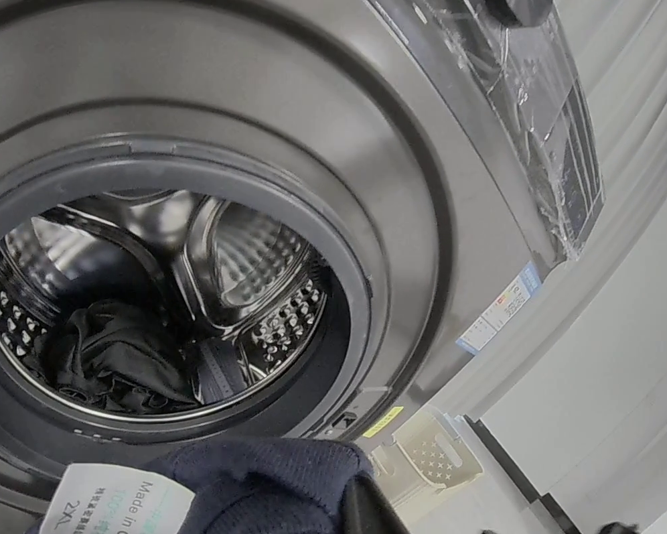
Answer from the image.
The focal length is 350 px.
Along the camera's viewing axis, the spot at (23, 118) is 4.4 inches out.
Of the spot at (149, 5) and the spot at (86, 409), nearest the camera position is the spot at (149, 5).
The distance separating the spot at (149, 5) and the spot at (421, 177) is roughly 6.8 inches.
